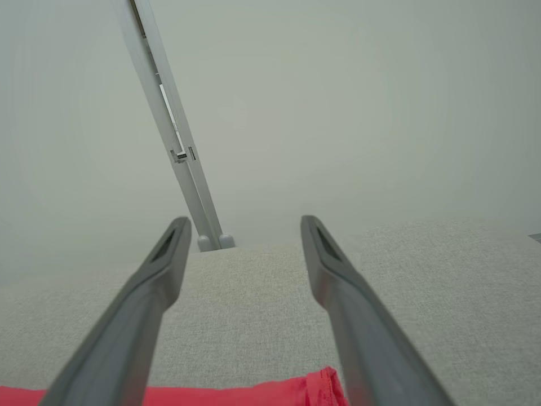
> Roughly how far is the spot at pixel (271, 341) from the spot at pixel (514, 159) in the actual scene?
75.4 centimeters.
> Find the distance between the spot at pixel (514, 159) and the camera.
71.1 centimeters.
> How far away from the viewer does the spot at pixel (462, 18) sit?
58.7 centimeters.
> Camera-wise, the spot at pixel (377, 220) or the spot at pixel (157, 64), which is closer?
The spot at pixel (157, 64).
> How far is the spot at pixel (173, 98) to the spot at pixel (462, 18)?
63.1 centimeters.
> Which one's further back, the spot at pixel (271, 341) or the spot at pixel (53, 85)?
The spot at pixel (53, 85).
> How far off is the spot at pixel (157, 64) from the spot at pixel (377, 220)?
67.3 centimeters.
